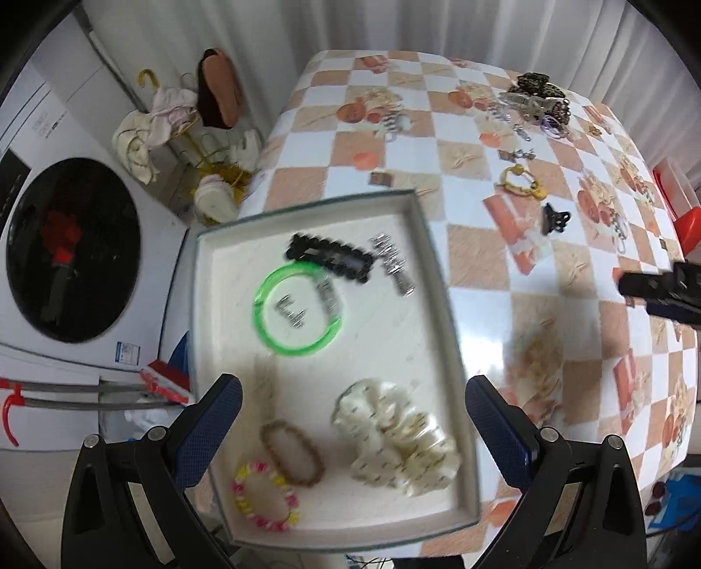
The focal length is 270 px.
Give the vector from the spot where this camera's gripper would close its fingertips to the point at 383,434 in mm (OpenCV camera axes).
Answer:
(21, 59, 40)

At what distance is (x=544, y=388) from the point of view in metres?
0.194

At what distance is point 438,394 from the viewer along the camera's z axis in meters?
0.201

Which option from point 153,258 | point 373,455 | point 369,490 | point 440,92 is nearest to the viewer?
point 373,455

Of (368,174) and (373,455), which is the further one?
(368,174)

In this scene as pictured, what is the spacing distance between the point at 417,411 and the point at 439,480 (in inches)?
2.54

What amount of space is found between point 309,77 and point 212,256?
35.6cm

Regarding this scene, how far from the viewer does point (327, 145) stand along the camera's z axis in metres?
0.285

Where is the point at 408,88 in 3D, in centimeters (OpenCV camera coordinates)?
(8.6, -32.7, 31.9)

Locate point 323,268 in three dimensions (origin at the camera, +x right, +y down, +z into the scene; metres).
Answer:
(-0.025, -0.026, 0.230)

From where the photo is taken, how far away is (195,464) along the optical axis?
0.062 metres

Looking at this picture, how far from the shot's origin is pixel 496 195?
25.2 centimetres

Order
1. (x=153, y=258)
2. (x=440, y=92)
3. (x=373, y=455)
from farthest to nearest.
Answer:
(x=153, y=258)
(x=440, y=92)
(x=373, y=455)

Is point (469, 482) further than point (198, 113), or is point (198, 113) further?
point (198, 113)

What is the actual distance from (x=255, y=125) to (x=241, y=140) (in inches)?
2.98

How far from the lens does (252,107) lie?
67.5cm

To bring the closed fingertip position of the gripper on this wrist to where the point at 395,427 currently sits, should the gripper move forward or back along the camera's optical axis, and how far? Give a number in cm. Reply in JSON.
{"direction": "forward", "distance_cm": 4.2}

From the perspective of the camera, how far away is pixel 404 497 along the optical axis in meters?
0.178

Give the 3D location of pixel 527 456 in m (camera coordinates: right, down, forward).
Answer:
(0.050, 0.045, 0.056)

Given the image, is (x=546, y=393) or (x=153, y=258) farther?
(x=153, y=258)

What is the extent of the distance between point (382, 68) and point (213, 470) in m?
0.596

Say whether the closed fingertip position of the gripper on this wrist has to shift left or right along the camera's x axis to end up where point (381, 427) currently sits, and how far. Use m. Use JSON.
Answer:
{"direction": "right", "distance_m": 0.020}

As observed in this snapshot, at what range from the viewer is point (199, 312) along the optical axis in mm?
211

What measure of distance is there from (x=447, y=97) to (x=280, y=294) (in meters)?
0.374

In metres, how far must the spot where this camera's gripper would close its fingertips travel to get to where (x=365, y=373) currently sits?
0.082

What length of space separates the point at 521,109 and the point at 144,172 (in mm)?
917

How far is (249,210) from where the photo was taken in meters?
0.267
